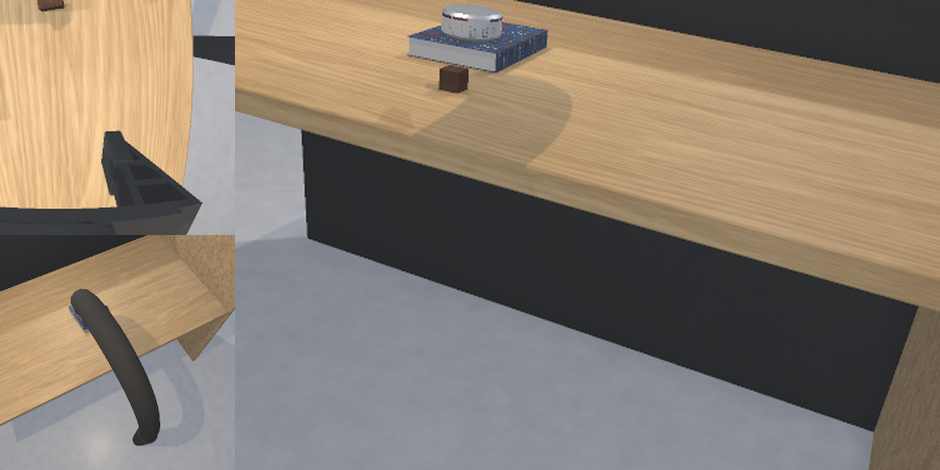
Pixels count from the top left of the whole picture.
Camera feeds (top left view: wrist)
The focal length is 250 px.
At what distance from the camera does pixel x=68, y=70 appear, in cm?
27.4cm

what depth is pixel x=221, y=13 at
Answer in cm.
98.3cm

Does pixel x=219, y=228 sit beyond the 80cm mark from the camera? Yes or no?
yes

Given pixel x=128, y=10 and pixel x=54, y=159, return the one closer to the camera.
pixel x=128, y=10

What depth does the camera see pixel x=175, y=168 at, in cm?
33.5cm

